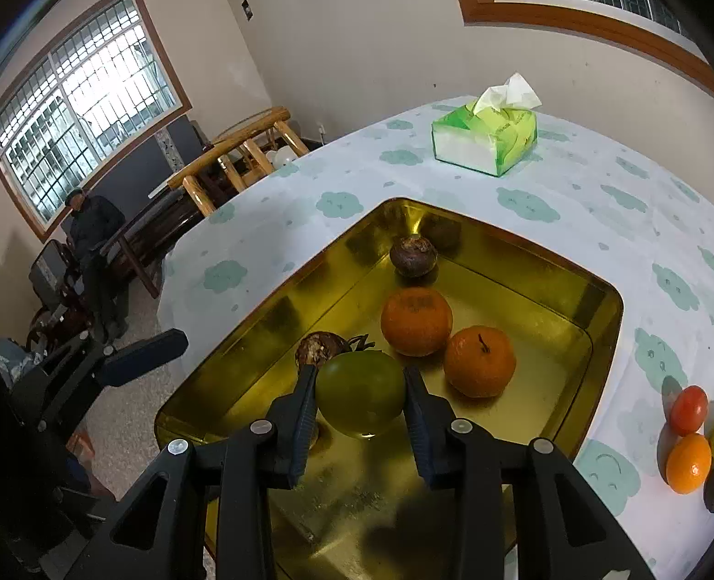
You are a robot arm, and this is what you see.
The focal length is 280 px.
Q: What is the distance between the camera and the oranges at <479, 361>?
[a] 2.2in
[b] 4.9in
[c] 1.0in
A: [b] 4.9in
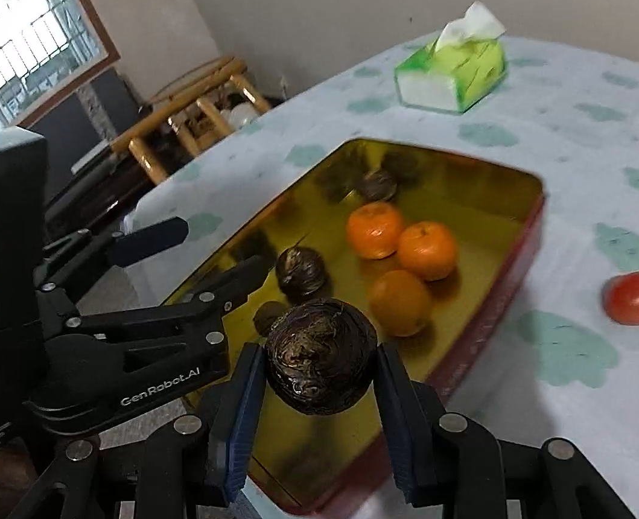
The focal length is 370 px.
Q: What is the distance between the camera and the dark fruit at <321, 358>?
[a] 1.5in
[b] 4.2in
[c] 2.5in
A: [b] 4.2in
